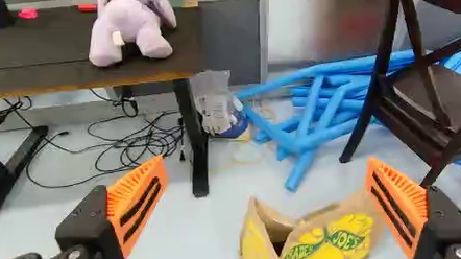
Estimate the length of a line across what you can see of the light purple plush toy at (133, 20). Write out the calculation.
True size ~ 23.3 cm
Edges: (97, 15), (175, 27)
Apparent size = sqrt((175 - 97)**2 + (27 - 15)**2) = 79 px
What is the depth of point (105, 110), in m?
1.418
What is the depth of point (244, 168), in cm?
120.0
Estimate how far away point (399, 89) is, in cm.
87.1
